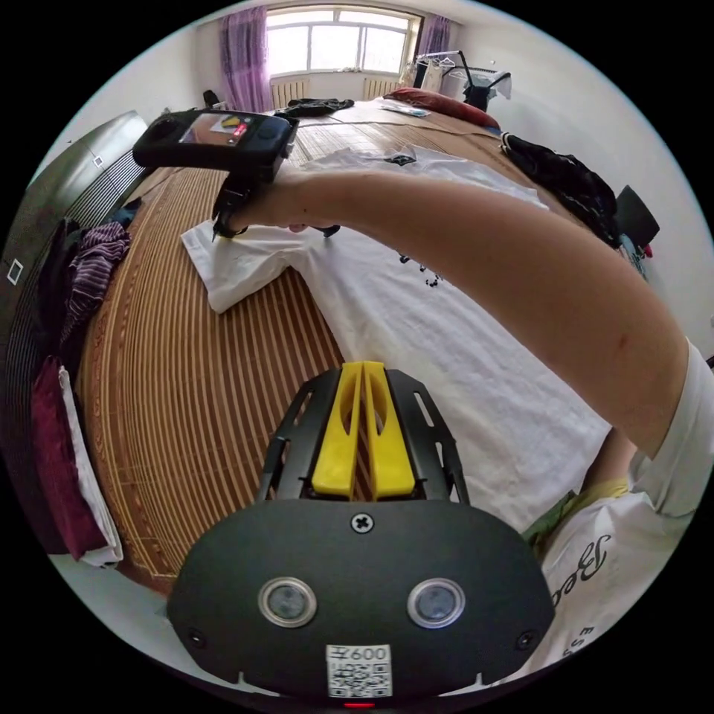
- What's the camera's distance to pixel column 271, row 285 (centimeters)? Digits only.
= 30.0
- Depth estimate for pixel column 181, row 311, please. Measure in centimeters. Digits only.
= 28.0
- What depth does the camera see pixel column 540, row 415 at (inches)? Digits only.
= 10.2
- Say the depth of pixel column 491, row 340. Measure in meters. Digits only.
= 0.289
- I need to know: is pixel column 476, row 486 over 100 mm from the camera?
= Yep.
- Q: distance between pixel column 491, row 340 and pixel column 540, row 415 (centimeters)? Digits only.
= 14.9
